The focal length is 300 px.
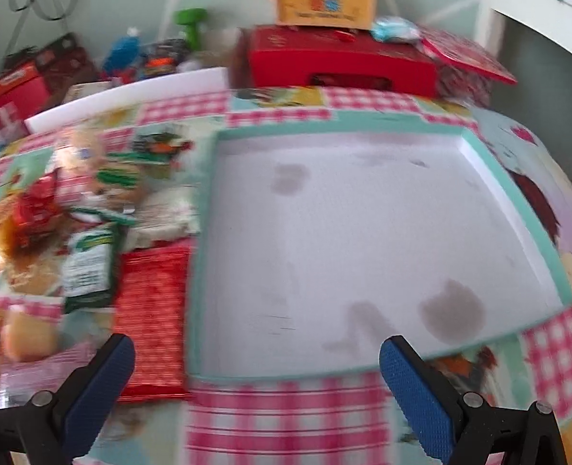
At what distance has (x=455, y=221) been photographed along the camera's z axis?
0.24 metres

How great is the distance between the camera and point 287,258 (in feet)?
0.72

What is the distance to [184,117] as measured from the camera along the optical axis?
34.2cm

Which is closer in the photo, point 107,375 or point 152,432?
point 107,375

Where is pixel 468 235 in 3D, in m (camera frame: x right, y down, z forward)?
(0.164, 0.001, 0.229)

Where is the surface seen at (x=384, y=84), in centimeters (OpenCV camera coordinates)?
(17.8, -26.0, 45.3)

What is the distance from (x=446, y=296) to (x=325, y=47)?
43.6cm

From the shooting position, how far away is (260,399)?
159 millimetres

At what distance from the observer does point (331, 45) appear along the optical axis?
444mm

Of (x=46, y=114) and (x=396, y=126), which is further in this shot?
(x=46, y=114)

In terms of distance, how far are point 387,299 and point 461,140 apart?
0.24m

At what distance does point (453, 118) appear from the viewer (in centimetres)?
33.9

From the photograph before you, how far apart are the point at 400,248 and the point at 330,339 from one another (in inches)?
3.69

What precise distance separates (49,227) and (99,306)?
0.11 meters

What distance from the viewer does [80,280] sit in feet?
0.60

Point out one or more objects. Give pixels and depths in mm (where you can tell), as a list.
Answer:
- flat red packet [154,315]: 181 mm
- white tray [547,246]
- chequered tablecloth [283,435]: 145 mm

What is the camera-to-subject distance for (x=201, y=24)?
1.842 feet

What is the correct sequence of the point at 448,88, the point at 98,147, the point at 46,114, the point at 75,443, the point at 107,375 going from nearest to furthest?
the point at 75,443, the point at 107,375, the point at 98,147, the point at 46,114, the point at 448,88
